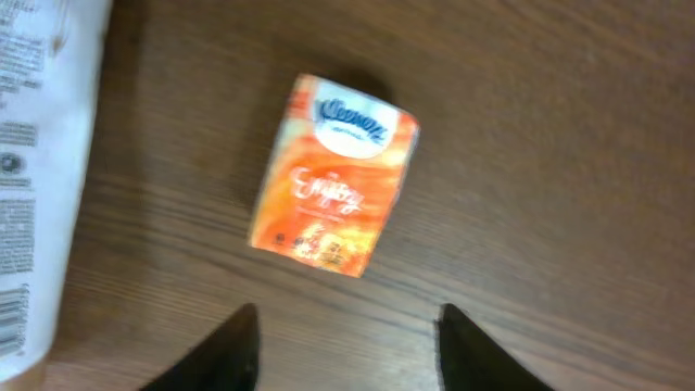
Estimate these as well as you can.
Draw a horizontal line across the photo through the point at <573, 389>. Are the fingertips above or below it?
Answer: above
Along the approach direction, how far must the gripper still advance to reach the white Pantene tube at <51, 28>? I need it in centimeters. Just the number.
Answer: 6.6
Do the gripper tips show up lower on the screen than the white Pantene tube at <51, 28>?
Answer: yes
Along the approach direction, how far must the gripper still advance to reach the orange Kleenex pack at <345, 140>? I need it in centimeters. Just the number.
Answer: 6.7
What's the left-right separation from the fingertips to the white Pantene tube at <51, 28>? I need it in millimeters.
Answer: left 106
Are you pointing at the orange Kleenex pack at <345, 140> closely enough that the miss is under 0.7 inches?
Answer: no
